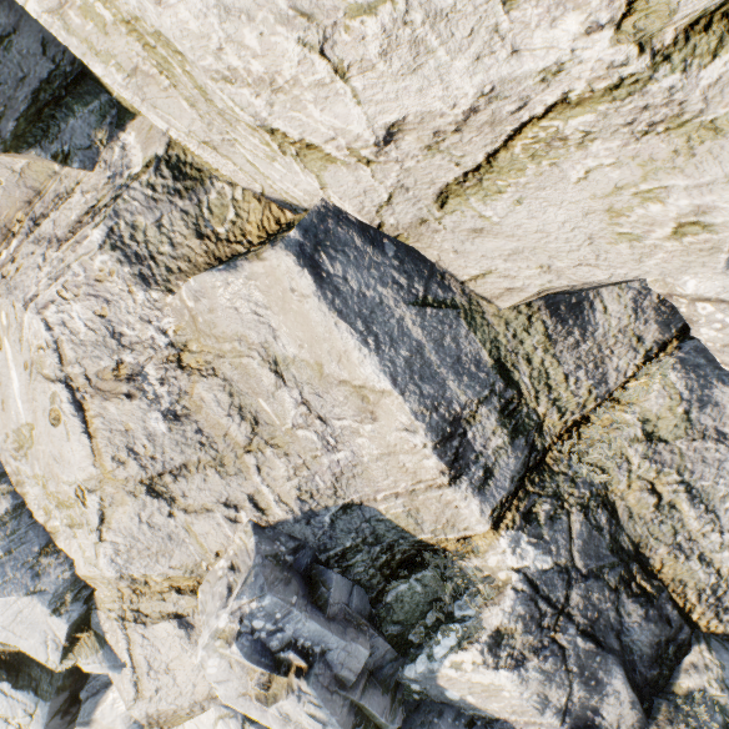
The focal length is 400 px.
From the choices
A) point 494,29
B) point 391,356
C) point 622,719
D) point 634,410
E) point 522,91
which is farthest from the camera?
point 622,719

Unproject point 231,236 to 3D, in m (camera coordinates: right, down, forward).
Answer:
(-2.05, -1.98, 6.24)

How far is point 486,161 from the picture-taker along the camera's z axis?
4191 millimetres

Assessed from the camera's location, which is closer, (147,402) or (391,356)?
(391,356)

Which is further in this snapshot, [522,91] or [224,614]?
[224,614]

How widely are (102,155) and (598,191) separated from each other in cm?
717

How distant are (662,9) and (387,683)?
931cm

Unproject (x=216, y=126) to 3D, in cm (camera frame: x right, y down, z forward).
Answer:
(-186, -299, 507)

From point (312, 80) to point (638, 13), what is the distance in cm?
263

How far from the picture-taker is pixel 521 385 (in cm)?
622

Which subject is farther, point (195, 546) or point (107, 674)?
point (107, 674)

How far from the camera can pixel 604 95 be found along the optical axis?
3208mm

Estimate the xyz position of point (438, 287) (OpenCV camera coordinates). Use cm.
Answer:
(109, -112, 580)

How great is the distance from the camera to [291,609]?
6.05m

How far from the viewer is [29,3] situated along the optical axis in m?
4.77

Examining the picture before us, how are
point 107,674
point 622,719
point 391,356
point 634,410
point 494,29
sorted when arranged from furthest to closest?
1. point 107,674
2. point 622,719
3. point 634,410
4. point 391,356
5. point 494,29

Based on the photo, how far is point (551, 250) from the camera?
4806 millimetres

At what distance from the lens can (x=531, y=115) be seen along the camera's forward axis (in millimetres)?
3552

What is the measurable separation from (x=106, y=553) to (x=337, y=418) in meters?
5.26

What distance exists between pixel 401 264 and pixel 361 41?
104 inches

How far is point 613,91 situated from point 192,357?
629cm

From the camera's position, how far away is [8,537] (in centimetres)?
829

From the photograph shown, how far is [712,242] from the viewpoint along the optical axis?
12.6 ft
